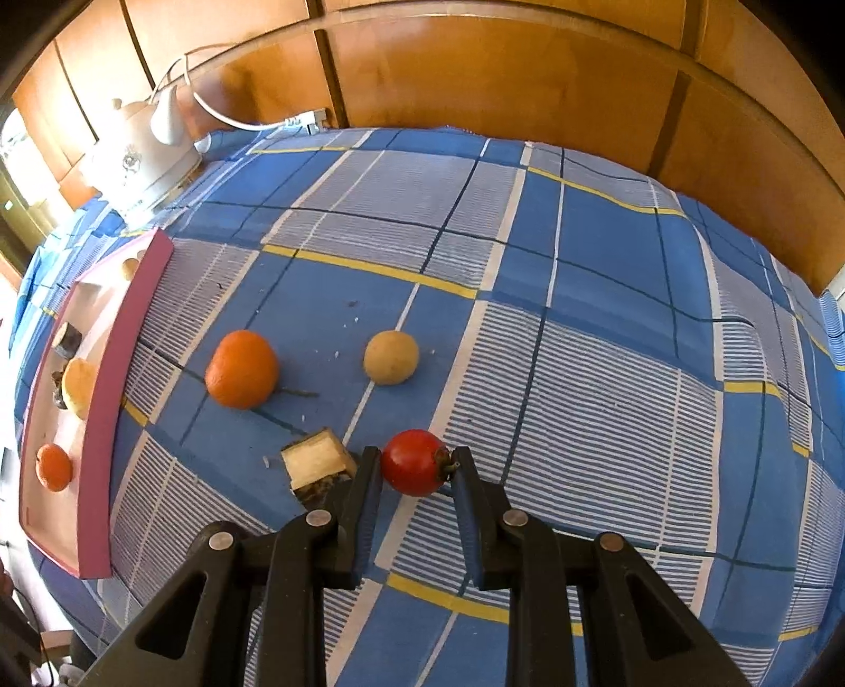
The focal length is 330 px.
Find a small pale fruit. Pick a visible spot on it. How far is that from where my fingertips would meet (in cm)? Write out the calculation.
Where the fingertips would meet: at (418, 458), depth ≈ 12.9 cm
Small pale fruit: at (391, 356), depth ≈ 15.0 cm
Forward = object depth - fingertip depth = 15.0 - 12.9 = 2.1 cm
Right of the fingertips ≈ -1.2 cm
Down from the fingertips ≈ -4.2 cm
Straight-line distance = √(forward² + right² + down²) = √(2.1² + (-1.2)² + (-4.2)²) = 4.8 cm
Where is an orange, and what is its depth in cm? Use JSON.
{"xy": [242, 373], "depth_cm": 14.0}
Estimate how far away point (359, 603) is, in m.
0.116
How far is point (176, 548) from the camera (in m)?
0.124
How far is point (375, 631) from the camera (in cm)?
10.9
